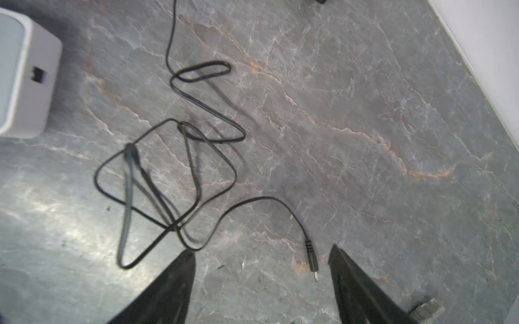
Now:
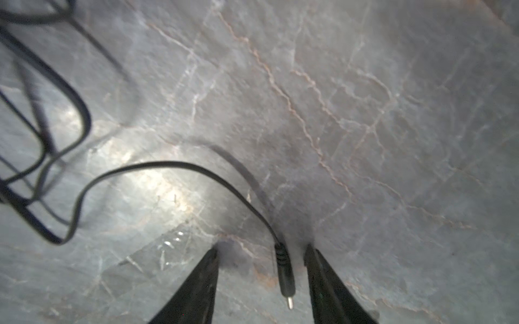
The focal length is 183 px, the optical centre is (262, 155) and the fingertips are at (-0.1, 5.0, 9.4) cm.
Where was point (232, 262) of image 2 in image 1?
[283, 257]
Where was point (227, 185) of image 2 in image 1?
[286, 206]
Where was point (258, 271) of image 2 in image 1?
[297, 262]
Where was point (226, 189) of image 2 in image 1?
[285, 209]
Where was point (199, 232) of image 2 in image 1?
[266, 239]
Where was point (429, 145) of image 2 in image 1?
[362, 183]
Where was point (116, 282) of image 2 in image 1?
[213, 283]
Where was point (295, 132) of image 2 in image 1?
[311, 181]
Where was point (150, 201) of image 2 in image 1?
[244, 221]
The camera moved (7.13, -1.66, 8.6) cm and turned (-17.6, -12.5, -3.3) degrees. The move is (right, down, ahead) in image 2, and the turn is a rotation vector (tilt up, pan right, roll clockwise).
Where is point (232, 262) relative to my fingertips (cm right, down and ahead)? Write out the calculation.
Same point in image 1: (283, 257)
Lens distortion: small
With the camera's turn undone = (283, 257) rotated by (17.6, 12.5, 3.3) degrees = (316, 197)
Parallax in x = 316 - 232 = 84 px
Pixels from centre = 316 - 262 = 54 px
Depth = (focal length * move right - pixels from centre * move ahead) / parallax = (183 * 7.13 - 54 * 8.6) / 84 = (1304.79 - 464.4) / 84 = 840.39 / 84 = 10.0 cm
Right of the camera: about -1.6 cm
Down from the camera: about 5.5 cm
From the fingertips = (right, down, depth) - fingertips = (-1.6, 5.5, 10.0) - (-0.1, 5.0, 9.4) = (-1.5, 0.5, 0.6) cm
Between the fingers? yes
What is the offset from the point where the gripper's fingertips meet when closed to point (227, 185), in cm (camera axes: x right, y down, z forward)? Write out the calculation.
Same point in image 1: (286, 206)
Lens distortion: small
With the camera's turn undone = (286, 206) rotated by (17.6, 12.5, 3.3) degrees = (326, 152)
Parallax in x = 326 - 227 = 99 px
Pixels from centre = 326 - 262 = 64 px
Depth = (focal length * move right - pixels from centre * move ahead) / parallax = (183 * 7.13 - 64 * 8.6) / 99 = (1304.79 - 550.4) / 99 = 754.39 / 99 = 7.6 cm
Right of the camera: about -1.5 cm
Down from the camera: about 1.1 cm
From the fingertips = (right, down, depth) - fingertips = (-1.5, 1.1, 7.6) - (-0.1, 5.0, 9.4) = (-1.4, -3.9, -1.8) cm
Between the fingers? no
